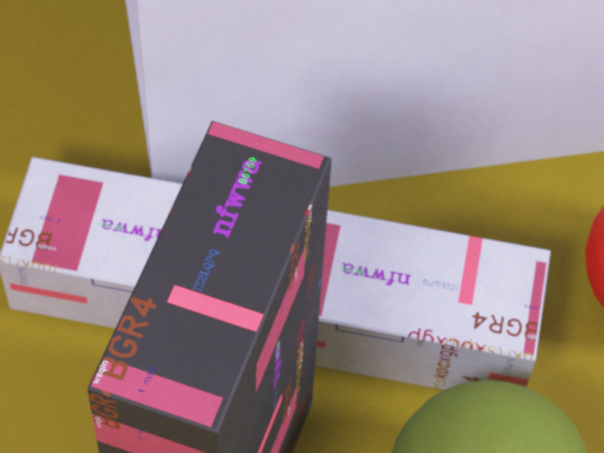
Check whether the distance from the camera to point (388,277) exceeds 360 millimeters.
yes

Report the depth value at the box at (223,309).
466 millimeters

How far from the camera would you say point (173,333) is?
461 millimeters

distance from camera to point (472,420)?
563 millimeters

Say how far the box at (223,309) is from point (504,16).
196 millimeters

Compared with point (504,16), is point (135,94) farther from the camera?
yes

